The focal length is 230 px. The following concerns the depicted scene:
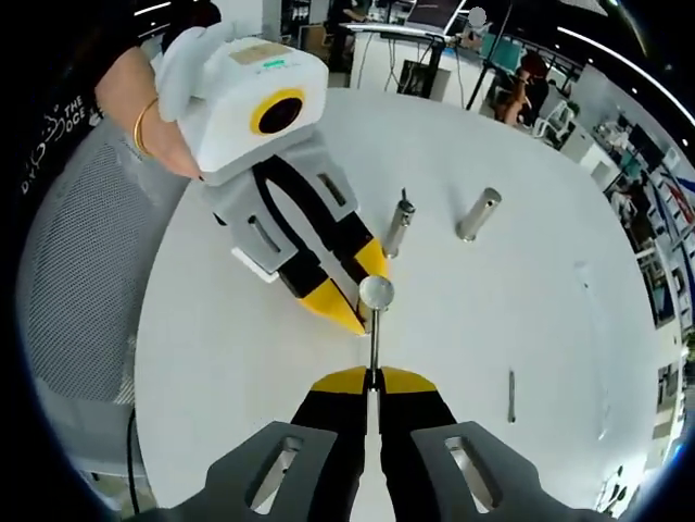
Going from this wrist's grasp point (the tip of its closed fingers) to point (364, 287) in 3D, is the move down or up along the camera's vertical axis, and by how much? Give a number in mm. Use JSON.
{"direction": "up", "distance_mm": 50}

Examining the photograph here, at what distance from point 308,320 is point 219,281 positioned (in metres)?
0.090

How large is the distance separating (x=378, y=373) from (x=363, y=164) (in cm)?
24.2

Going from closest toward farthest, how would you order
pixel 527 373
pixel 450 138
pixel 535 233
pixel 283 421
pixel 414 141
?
pixel 283 421
pixel 527 373
pixel 535 233
pixel 414 141
pixel 450 138

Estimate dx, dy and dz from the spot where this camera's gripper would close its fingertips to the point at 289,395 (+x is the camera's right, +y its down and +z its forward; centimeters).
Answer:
(-5.7, 3.3, 2.0)

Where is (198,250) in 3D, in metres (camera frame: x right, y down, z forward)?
(-0.163, -0.015, 0.188)

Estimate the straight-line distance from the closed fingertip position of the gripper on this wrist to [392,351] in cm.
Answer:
5.0

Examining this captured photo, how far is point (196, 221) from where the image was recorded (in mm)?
203

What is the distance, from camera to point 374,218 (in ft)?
0.752

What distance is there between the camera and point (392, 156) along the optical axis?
0.286m

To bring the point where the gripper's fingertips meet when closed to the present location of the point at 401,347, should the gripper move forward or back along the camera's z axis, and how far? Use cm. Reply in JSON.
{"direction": "forward", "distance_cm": 4.8}

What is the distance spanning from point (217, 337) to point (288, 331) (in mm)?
62

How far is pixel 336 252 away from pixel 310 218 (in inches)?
1.13

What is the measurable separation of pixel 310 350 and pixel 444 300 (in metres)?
0.123

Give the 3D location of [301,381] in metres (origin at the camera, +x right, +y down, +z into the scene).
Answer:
(-0.045, 0.085, 0.152)

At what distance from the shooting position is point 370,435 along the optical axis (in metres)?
0.138

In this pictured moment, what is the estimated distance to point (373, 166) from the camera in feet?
0.881

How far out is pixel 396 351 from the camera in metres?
0.171

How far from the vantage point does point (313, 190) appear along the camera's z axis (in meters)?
0.134

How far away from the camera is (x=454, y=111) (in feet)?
1.380

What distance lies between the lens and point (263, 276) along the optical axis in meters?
0.121

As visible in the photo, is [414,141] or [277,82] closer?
[277,82]

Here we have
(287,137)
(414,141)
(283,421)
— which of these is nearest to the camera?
(287,137)

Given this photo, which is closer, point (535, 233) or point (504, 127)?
point (535, 233)

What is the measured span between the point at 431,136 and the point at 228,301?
375 millimetres

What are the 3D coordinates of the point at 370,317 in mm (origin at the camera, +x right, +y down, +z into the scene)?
(5, 30, 136)

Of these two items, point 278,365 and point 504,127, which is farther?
point 504,127
